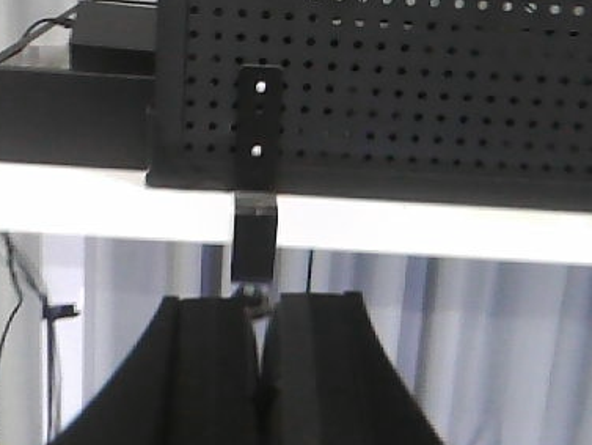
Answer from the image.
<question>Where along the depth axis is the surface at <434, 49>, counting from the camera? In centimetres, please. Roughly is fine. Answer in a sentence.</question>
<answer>It's 52 centimeters away.</answer>
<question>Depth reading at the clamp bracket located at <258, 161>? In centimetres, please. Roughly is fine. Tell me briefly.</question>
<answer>54 centimeters from the camera.</answer>
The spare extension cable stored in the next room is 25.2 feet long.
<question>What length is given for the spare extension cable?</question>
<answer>25.2 feet</answer>
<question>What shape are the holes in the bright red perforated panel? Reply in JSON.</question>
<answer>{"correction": "the perforated panel is black or dark grey, not bright red", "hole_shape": "round"}</answer>
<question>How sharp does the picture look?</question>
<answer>The picture is rather soft and grainy, with blurry edges.</answer>
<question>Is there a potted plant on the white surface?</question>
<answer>No, none is visible.</answer>
